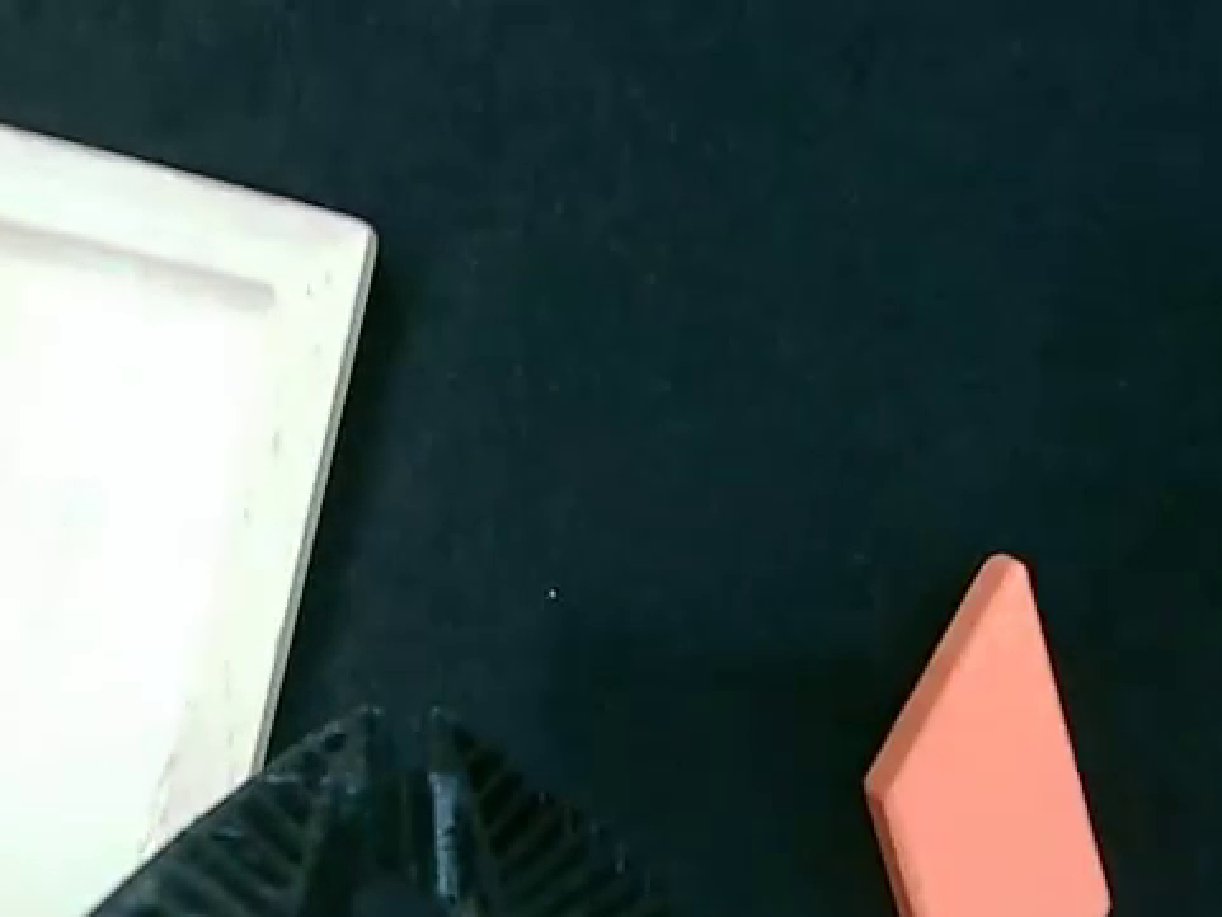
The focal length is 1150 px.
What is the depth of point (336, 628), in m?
0.151
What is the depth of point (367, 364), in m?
0.149
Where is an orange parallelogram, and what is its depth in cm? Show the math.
Location: (992, 842)
Edge pixels: (886, 866), (1088, 814)
Size in the image = √((1088 - 886)² + (866 - 814)²) = 209 px
Physical size ≈ 2.6 cm
Depth = focal length × physical size / size in the image = 1150 × 2.6 / 209 = 14.3 cm
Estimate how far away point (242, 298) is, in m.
0.145
